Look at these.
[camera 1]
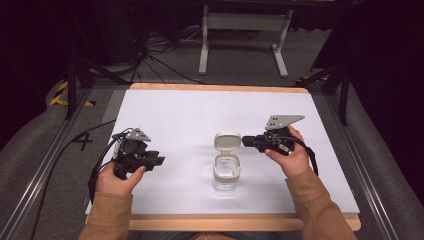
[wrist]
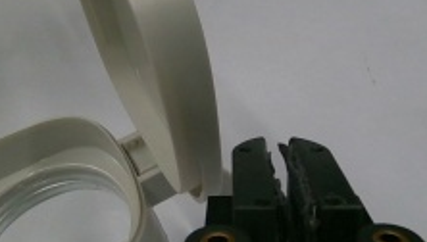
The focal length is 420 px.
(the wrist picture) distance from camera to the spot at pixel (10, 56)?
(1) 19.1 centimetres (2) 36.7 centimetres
(2) 36.7 centimetres

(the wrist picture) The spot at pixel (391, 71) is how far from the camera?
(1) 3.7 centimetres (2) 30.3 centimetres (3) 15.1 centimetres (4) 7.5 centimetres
(2) 30.3 centimetres

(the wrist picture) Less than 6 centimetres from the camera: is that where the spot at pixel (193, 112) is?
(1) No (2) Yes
(1) No

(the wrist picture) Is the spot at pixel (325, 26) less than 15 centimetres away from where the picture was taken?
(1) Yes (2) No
(2) No

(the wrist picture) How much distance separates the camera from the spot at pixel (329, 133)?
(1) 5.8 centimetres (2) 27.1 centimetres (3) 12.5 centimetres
(2) 27.1 centimetres

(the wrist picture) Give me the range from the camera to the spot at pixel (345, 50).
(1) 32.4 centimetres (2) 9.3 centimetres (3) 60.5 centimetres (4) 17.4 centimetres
(1) 32.4 centimetres

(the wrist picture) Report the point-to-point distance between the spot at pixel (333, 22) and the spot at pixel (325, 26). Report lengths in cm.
0.9 centimetres.

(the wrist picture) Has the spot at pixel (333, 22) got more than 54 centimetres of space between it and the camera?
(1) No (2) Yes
(1) No

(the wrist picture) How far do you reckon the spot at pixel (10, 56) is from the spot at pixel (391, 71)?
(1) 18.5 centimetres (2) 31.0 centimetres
(2) 31.0 centimetres

